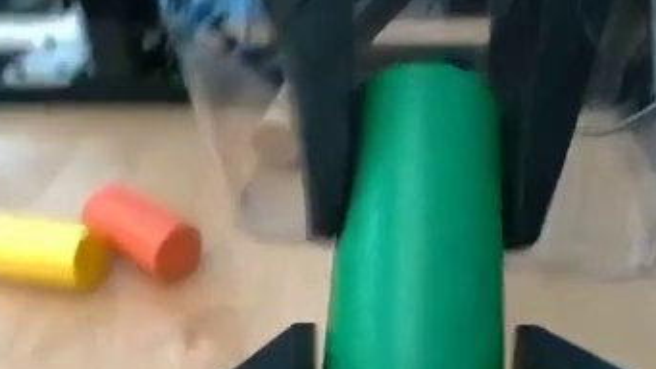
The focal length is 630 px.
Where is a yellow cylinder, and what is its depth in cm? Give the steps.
Location: (41, 250)
Endpoints: (31, 282), (39, 219)
Span in the image = √((39 - 31)² + (282 - 219)²) = 64 px
Physical span ≈ 3.1 cm
Distance from the camera = focal length · physical span / span in the image = 630 · 3.1 / 64 = 30.5 cm
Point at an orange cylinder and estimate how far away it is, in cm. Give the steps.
Location: (127, 220)
Endpoints: (94, 194), (197, 268)
Span in the image = √((197 - 94)² + (268 - 194)²) = 127 px
Physical span ≈ 6.6 cm
Distance from the camera = focal length · physical span / span in the image = 630 · 6.6 / 127 = 32.7 cm
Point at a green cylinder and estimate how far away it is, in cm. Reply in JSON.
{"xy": [414, 325], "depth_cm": 8.8}
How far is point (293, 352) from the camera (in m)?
0.093
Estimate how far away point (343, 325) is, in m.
0.094
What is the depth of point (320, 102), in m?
0.102
